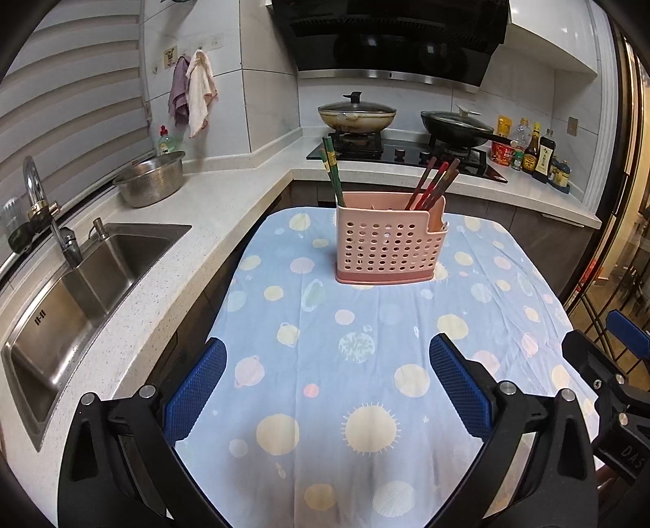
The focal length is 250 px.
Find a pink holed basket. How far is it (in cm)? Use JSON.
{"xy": [384, 244], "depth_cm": 38.0}
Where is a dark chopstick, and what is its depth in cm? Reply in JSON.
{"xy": [432, 162], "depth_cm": 35.9}
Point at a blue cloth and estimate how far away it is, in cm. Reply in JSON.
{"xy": [328, 422], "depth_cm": 25.1}
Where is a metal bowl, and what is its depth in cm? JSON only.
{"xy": [152, 180], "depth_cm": 58.5}
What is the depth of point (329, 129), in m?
1.17
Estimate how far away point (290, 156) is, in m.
0.89
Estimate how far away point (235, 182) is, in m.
0.69
